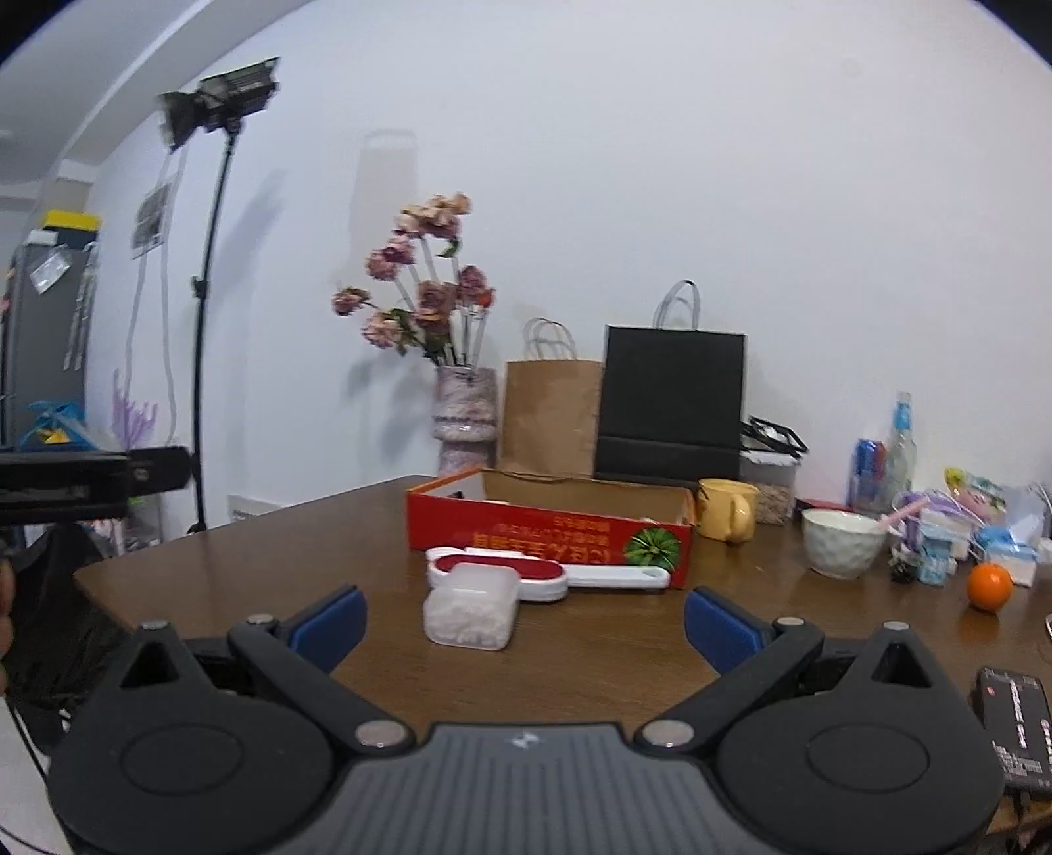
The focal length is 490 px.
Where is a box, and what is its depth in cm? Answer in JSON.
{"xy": [571, 521], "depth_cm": 50.8}
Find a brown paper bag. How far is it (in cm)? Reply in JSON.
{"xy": [549, 419], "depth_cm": 92.7}
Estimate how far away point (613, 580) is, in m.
0.463
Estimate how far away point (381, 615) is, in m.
0.398
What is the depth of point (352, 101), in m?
1.058
